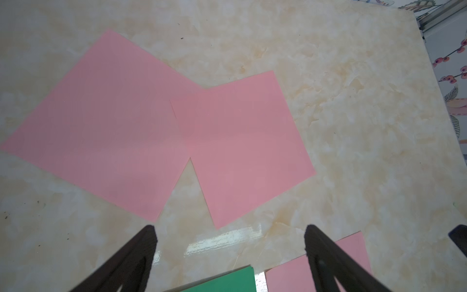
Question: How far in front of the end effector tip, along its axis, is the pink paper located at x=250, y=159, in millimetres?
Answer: 156

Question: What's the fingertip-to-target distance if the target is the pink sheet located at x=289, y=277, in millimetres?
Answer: 216

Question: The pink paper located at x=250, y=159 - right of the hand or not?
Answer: yes

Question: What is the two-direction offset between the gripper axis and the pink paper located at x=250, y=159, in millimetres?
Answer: 30 to the right, 51 down

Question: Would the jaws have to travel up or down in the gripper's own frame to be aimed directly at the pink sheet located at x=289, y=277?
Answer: down

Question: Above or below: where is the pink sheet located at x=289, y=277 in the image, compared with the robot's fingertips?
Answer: below

